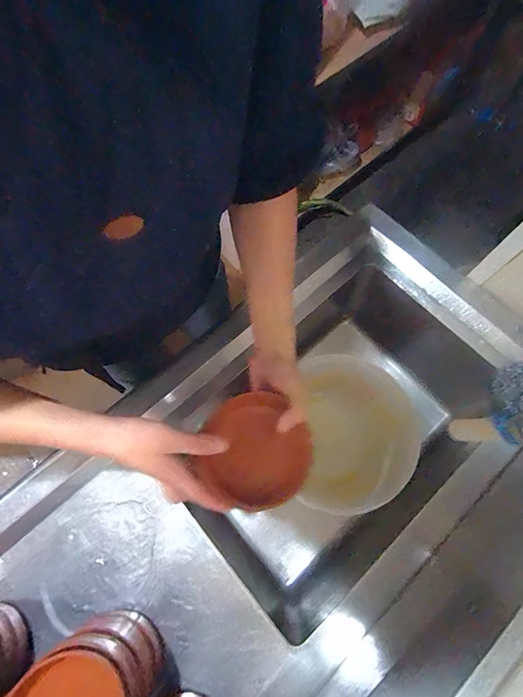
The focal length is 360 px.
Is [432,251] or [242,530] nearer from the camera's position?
[432,251]

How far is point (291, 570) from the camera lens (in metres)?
0.69

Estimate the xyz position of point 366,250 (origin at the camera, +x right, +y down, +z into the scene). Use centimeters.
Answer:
(19.4, -18.0, 67.3)

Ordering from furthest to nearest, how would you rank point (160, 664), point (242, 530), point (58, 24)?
point (242, 530), point (160, 664), point (58, 24)

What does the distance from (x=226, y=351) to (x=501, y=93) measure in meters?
0.49

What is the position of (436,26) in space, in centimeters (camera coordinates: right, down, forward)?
(23.6, -43.6, 49.2)

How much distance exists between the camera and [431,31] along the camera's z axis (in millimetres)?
500

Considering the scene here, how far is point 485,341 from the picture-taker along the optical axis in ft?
1.95

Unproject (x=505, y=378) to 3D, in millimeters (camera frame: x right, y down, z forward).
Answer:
(377, 47, 562)

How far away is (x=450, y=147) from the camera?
0.57m

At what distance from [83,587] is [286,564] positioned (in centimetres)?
36.3

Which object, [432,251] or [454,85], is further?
[432,251]

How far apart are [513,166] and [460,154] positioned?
86mm

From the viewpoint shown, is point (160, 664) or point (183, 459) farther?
point (160, 664)

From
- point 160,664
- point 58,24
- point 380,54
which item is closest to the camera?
point 58,24

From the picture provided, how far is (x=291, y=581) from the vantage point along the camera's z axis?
68.8 cm

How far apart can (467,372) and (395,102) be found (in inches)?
18.00

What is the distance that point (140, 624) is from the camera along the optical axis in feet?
1.51

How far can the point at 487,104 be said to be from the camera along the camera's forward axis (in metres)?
0.49

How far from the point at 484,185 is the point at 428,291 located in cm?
17.6

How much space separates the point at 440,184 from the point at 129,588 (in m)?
0.78

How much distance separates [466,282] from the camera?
61.8 cm

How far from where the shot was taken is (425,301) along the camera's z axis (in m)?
0.62
